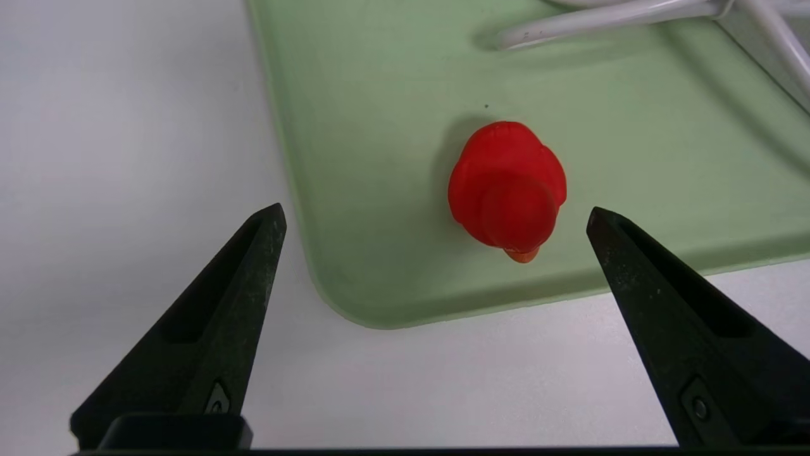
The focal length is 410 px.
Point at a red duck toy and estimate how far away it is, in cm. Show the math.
Position in the image: (506, 189)
Opposite edges: (458, 160), (558, 213)
Apparent size = √((558 - 458)² + (213 - 160)²) = 113 px
True size ≈ 4.2 cm
Distance = focal length · true size / apparent size = 410 · 4.2 / 113 = 15.2 cm
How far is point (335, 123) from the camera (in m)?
0.179
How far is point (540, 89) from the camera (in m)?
0.172
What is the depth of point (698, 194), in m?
0.173
